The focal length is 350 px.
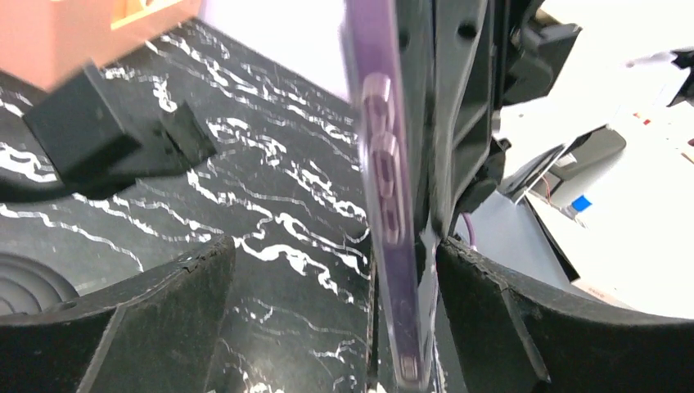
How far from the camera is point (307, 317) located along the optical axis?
0.974 ft

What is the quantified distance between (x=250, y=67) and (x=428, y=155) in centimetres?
47.6

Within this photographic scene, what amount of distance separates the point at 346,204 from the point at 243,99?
19.8 centimetres

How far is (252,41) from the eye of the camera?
597 mm

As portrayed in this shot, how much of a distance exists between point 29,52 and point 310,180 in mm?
281

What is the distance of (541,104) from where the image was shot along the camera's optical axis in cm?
36.0

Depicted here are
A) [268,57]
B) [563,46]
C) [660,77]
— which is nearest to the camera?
[563,46]

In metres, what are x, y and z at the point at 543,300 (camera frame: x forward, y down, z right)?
(0.079, 0.023, 0.045)

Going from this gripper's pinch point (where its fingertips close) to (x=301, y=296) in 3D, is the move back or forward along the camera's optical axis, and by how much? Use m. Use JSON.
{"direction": "forward", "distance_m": 0.159}

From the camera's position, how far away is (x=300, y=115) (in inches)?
20.30

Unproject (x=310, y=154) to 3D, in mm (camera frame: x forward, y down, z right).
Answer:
(461, -60, -39)

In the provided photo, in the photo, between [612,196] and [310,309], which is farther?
[612,196]

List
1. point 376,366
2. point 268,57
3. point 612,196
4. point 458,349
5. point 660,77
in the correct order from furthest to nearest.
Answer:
point 612,196
point 268,57
point 660,77
point 376,366
point 458,349

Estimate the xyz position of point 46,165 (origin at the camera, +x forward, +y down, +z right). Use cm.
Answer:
(27.1, -2.7, -22.8)

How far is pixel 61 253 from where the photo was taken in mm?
235

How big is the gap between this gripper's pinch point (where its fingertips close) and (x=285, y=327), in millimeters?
161

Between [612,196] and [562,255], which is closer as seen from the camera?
[562,255]

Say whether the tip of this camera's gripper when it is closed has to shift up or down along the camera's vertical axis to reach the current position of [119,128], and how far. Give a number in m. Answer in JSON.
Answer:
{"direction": "up", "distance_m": 0.038}

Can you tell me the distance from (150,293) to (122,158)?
49 millimetres

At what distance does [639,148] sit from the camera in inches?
95.13

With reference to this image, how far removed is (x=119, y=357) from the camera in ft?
0.230

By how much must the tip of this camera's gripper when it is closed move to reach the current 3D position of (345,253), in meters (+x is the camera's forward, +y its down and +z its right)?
(0.223, 0.038, 0.008)

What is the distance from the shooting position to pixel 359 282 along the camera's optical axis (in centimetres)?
35.3

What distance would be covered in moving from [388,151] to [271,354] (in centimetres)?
23.0

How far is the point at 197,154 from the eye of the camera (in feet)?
0.525

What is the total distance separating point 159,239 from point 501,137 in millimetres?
334

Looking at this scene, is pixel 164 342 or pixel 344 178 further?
pixel 344 178
